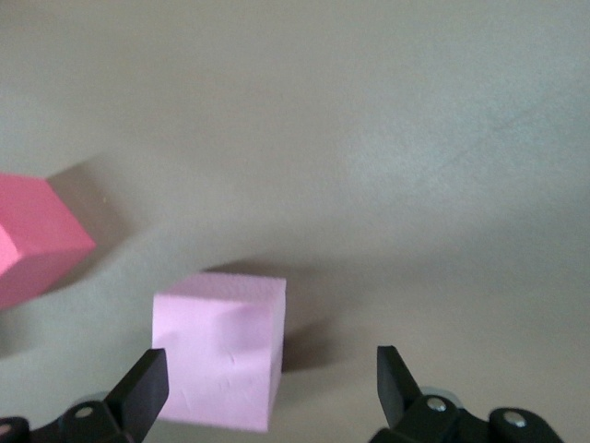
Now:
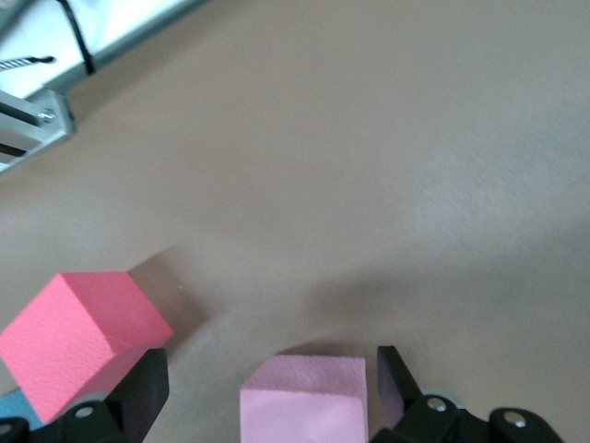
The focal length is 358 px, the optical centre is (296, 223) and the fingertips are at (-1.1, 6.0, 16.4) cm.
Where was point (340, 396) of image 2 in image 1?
[253, 306]
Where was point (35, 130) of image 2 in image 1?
out of view
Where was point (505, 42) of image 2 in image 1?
out of view
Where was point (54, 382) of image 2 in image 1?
out of view
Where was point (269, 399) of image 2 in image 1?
[182, 305]
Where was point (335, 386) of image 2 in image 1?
[249, 298]
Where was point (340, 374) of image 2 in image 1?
[258, 289]
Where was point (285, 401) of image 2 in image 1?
[198, 308]
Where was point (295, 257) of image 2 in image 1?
[227, 178]
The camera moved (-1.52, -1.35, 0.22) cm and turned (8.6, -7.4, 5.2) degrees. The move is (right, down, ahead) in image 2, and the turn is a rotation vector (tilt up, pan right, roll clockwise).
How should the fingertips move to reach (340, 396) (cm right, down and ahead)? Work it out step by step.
Same point in image 1: (253, 306)
Lens distortion: small
Corrected for the turn = (253, 306) rotated by (-8.6, 7.4, -5.2) degrees = (309, 366)
Shift in x = 309 - 340 = -31 px
Pixels from centre = 309 - 296 = 13 px
Depth = (focal length * move right - pixels from centre * move ahead) / shift = (358 * (-1.52) - 13 * 0.22) / (-31) = (-544.16 - 2.86) / (-31) = -547.02 / (-31) = 17.6 cm
Right of the camera = (x - centre x) * depth / focal length = (340 - 296) * 17.6 / 358 = 2.2 cm
Down from the camera = (y - centre y) * depth / focal length = (396 - 223) * 17.6 / 358 = 8.5 cm
From the fingertips = (right, down, depth) - fingertips = (2.2, 8.5, 17.6) - (-1.1, 6.0, 16.4) = (3.3, 2.5, 1.2) cm
Between the fingers? no
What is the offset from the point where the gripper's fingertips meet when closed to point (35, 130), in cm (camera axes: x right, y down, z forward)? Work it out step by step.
Same point in image 1: out of view, so can't triangulate
Estimated depth: about 26.7 cm
Right of the camera: about -19.8 cm
Down from the camera: about -7.0 cm
From the fingertips = (right, down, depth) - fingertips = (-19.8, -7.0, 26.7) - (-1.1, 6.0, 16.4) = (-18.7, -13.0, 10.3) cm
Between the fingers? no
